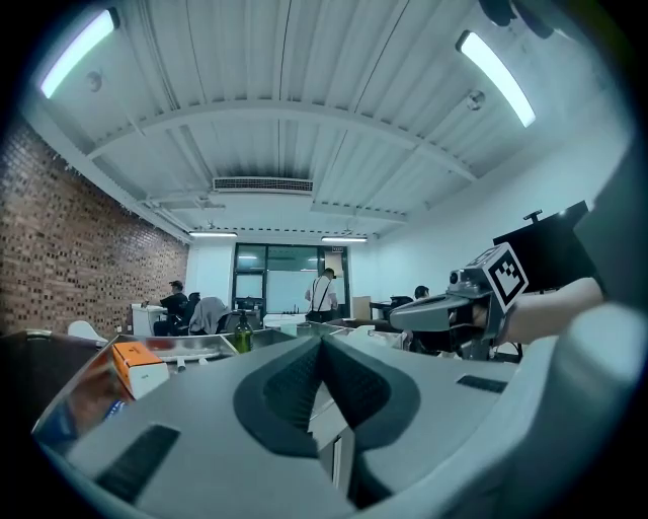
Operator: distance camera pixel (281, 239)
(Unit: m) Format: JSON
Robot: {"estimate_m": 5.50}
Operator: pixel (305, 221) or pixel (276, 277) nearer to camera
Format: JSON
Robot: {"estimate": "pixel (305, 221)"}
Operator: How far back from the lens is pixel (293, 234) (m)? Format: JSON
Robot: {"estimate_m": 5.51}
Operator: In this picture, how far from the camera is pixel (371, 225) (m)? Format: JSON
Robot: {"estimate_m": 5.01}
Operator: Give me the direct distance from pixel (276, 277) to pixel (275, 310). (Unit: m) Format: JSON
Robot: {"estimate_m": 1.21}
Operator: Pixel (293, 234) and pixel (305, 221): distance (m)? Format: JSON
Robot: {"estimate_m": 1.04}
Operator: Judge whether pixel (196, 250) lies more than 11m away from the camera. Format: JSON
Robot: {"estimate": false}
